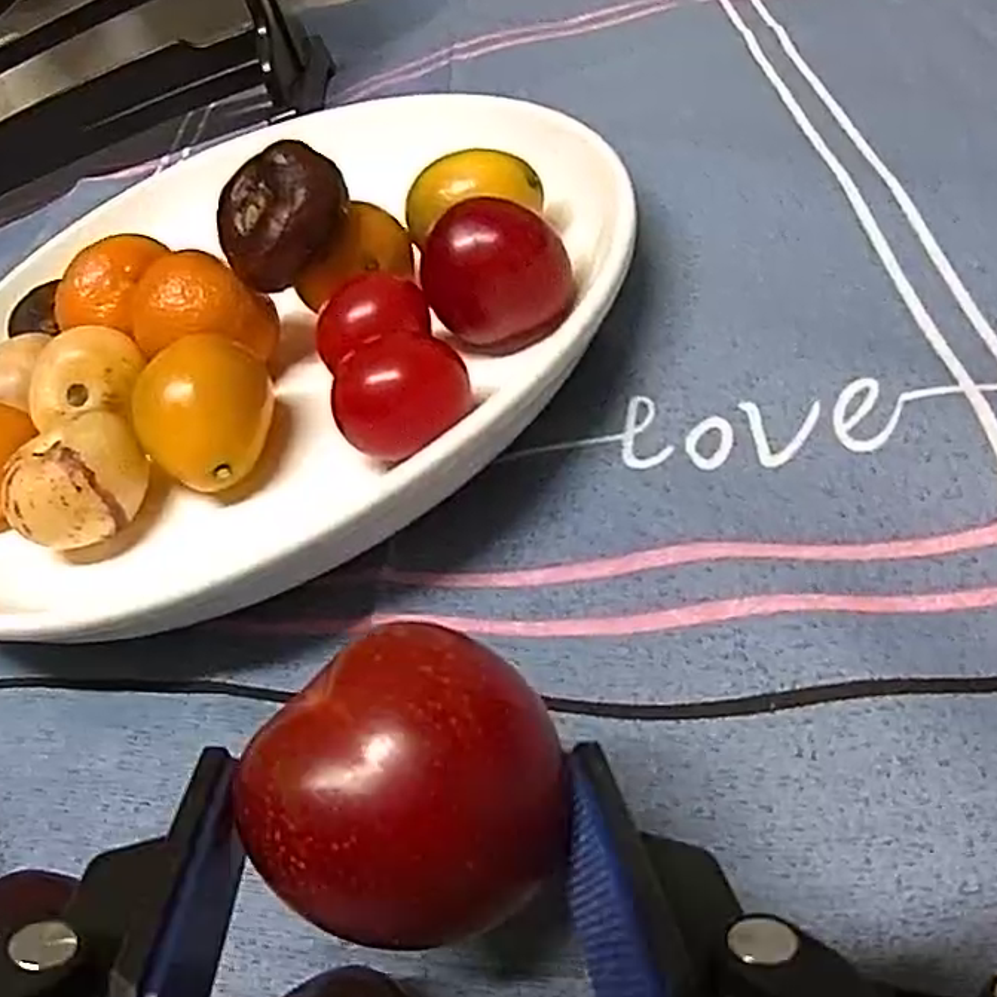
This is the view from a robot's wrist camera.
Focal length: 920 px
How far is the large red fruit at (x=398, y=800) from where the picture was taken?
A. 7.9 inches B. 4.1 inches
B

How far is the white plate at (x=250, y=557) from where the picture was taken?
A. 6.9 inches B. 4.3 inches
A

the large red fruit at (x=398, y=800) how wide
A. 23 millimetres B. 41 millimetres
B

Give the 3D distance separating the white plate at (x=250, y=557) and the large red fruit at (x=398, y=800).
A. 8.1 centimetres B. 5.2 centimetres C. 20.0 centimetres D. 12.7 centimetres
A

